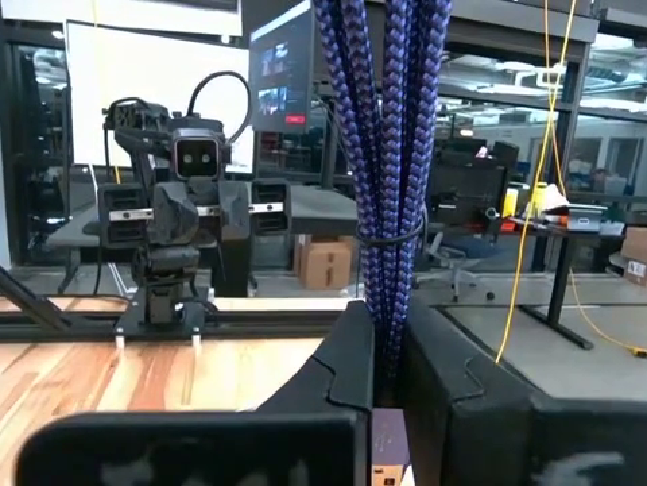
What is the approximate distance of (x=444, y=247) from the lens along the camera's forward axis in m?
3.582

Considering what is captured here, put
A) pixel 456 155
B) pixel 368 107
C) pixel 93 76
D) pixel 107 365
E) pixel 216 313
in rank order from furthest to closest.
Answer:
pixel 93 76, pixel 456 155, pixel 216 313, pixel 107 365, pixel 368 107

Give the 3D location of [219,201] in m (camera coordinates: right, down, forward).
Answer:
(-0.102, -0.040, 0.431)

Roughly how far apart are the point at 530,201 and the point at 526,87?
160.8cm

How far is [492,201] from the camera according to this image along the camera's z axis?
7.841 feet

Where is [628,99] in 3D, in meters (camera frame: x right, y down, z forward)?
(3.072, -1.444, 4.231)

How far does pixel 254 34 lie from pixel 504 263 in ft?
10.262

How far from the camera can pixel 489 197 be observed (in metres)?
2.379

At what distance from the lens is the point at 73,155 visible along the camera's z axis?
281.1cm

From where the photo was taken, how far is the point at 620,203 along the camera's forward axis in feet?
14.833

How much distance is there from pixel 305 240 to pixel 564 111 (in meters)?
2.662

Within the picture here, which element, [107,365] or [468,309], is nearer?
[107,365]

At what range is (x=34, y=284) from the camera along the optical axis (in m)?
3.041

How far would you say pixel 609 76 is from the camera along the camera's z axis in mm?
4146

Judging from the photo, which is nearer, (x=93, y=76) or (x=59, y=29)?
(x=93, y=76)

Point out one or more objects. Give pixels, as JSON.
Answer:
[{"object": "purple cable", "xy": [387, 135]}]

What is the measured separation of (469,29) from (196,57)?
2.180 metres

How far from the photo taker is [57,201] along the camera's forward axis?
11.125ft
